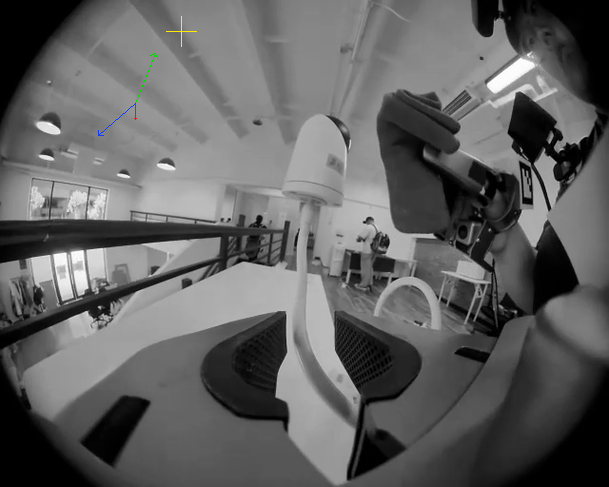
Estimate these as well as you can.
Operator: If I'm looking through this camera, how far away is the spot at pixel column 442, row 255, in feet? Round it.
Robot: Approximately 9ft.
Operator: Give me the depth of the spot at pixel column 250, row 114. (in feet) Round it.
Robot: Approximately 9ft.
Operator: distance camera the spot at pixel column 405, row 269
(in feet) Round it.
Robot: Approximately 13ft.
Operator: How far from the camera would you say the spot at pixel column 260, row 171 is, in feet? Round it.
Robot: Approximately 13ft.
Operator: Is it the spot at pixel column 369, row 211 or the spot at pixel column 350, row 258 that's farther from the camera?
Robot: The spot at pixel column 369, row 211.
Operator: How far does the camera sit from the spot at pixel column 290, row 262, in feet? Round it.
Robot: Approximately 16ft.
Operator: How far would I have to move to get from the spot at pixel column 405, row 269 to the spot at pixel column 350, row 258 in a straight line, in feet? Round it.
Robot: Approximately 7ft.
